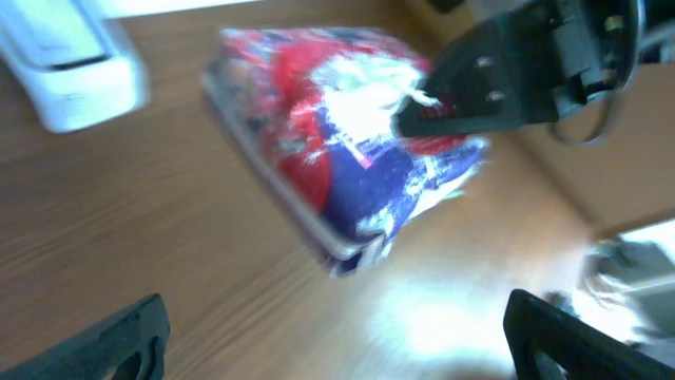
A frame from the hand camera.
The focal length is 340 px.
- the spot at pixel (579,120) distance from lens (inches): 29.9
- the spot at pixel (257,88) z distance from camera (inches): 6.6
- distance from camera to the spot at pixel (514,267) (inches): 23.8
